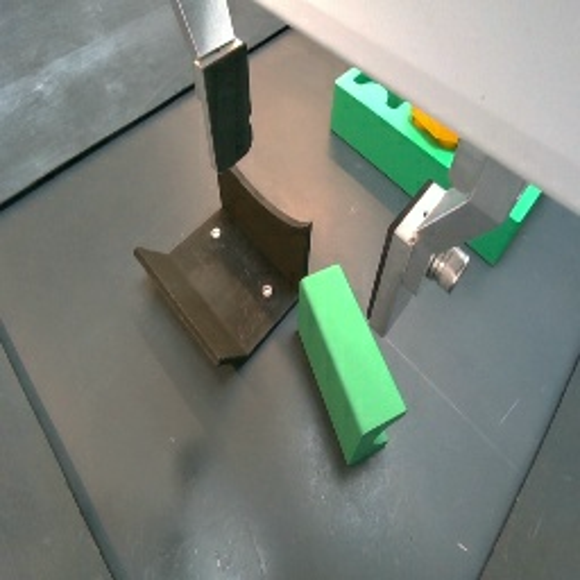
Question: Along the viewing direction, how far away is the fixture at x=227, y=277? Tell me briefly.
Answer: Approximately 13 inches.

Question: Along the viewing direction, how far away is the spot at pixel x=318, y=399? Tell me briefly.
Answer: Approximately 12 inches.

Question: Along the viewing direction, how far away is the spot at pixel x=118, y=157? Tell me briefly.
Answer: Approximately 17 inches.

